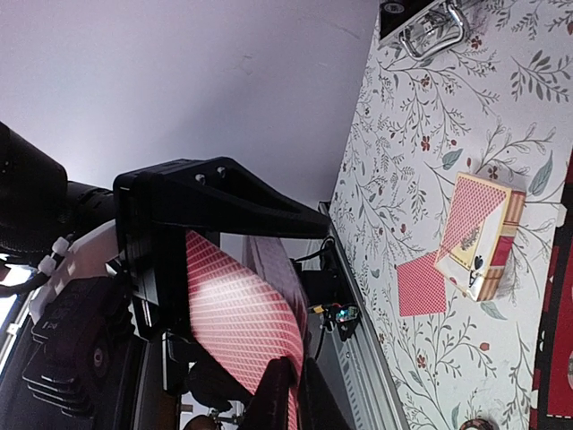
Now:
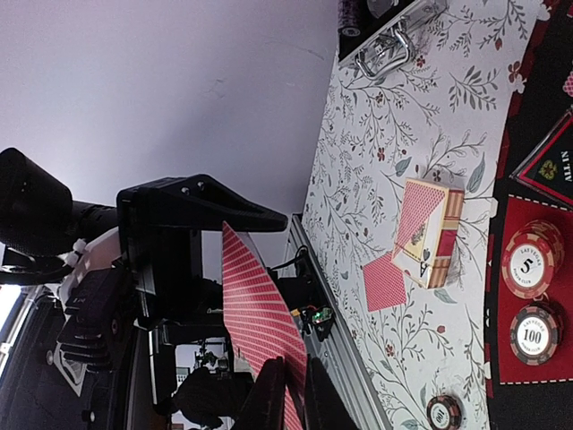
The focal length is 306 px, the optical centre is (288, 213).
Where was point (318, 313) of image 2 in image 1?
[342, 311]
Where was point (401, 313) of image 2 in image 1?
[439, 323]
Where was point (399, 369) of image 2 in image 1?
[430, 383]
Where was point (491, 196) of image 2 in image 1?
[559, 202]
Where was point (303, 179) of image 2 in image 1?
[333, 165]
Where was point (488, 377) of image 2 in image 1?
[534, 407]
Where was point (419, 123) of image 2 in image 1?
[473, 111]
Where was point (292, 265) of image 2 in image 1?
[316, 258]
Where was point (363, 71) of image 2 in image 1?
[407, 50]
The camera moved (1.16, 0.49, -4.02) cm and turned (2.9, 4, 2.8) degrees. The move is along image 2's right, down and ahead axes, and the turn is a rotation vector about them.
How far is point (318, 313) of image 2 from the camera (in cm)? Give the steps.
Same point in image 1: (342, 311)
Lens distortion: small
With the camera's turn undone = (342, 311) rotated by (-2.9, -4, -2.8) degrees = (326, 325)
Shift in y = 325 - 313 = 12 px
Pixels from centre = 325 - 213 = 112 px
Depth = (focal length · move down - pixels from centre · move ahead) / shift = (306 · 0.49 - 112 · (-4.02)) / 12 = (149.94 - (-450.24)) / 12 = 600.18 / 12 = 50.0 cm
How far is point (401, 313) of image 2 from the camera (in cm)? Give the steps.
Same point in image 1: (439, 323)
Lens distortion: too large to triangulate
Depth by eye ≈ 30.8 cm
